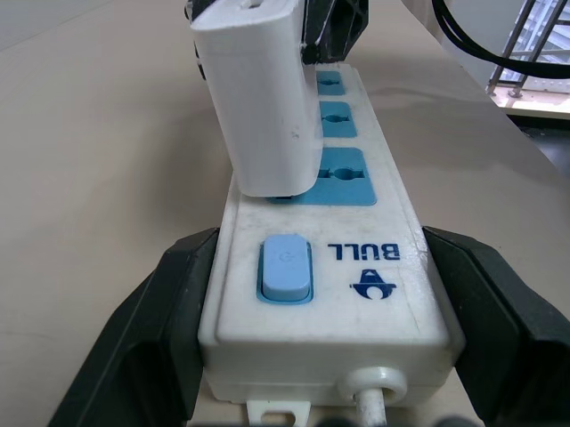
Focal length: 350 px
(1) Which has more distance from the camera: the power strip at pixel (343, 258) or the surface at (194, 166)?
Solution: The surface at (194, 166).
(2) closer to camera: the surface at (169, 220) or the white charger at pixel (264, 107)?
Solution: The white charger at pixel (264, 107).
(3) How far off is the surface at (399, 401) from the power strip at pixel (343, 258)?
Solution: 4.0 cm.
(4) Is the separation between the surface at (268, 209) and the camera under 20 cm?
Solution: Yep.
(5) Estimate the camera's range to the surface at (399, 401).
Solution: 9.0 cm.
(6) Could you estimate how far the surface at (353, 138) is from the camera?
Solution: 13.8 cm.
